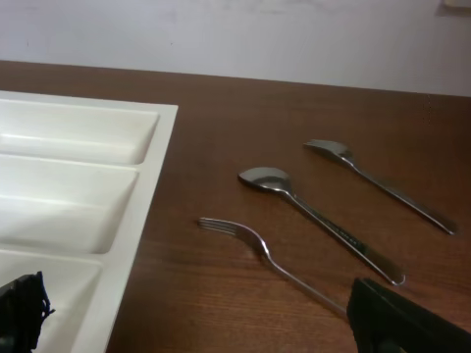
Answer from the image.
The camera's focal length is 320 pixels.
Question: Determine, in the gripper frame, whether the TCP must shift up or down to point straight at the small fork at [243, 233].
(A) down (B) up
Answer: (A)

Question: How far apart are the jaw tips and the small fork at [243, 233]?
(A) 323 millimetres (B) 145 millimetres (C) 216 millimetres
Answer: (C)

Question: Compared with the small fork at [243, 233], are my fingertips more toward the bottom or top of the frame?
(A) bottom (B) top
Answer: (A)

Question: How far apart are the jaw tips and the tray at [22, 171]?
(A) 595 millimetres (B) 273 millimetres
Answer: (B)

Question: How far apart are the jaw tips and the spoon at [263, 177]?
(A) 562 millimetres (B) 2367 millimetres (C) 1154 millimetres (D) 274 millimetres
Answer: (D)

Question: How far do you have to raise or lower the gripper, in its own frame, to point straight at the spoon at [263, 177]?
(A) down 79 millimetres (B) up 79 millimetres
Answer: (A)

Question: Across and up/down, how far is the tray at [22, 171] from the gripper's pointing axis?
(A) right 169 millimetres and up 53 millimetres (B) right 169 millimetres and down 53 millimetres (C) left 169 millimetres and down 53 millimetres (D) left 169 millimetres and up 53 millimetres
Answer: (C)

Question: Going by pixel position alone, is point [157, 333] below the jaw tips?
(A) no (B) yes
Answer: (B)

